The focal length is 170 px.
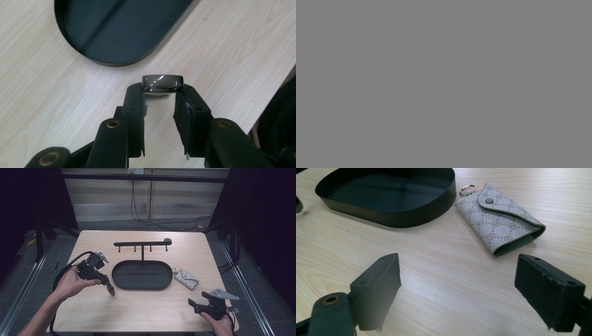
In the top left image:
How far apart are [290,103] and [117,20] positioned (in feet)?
1.05

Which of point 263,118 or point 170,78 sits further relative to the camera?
point 263,118

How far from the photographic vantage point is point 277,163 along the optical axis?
0.06 m

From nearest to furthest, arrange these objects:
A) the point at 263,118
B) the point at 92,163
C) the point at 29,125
the point at 92,163, the point at 29,125, the point at 263,118

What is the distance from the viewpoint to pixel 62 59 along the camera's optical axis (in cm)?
23.9

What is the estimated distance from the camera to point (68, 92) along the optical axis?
236mm

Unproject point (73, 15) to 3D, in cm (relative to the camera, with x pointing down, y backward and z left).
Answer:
(-9.8, -24.3, 10.8)

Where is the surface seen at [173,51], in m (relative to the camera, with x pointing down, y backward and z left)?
(-0.048, -0.252, -0.037)

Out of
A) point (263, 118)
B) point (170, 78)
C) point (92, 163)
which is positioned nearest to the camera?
point (92, 163)

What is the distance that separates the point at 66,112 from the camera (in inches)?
9.23

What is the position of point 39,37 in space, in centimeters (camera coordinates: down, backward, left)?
(-6.7, -24.0, 15.6)

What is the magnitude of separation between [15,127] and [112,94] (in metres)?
0.14

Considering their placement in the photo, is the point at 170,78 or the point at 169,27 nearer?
the point at 170,78

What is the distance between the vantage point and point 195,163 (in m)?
0.24

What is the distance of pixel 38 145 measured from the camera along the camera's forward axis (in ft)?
0.75

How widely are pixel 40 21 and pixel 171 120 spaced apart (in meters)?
0.24

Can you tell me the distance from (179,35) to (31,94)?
228mm

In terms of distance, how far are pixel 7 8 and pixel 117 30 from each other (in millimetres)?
161

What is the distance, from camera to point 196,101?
0.282 feet

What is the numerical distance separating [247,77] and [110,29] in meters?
0.21

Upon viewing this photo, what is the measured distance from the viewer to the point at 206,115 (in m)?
0.08

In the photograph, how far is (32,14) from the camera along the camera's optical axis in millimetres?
242
